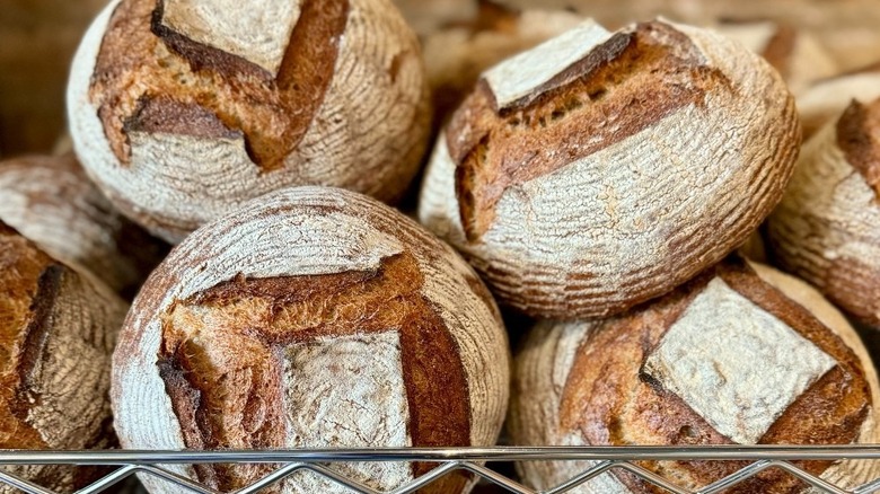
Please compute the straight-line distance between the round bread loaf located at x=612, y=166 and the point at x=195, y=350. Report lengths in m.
0.254
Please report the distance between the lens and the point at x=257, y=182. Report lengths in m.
0.675
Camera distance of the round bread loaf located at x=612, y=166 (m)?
0.625
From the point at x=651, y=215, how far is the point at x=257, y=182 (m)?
0.240
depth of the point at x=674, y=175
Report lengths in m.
0.623
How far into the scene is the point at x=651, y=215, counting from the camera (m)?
0.627
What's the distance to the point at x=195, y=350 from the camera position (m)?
0.588
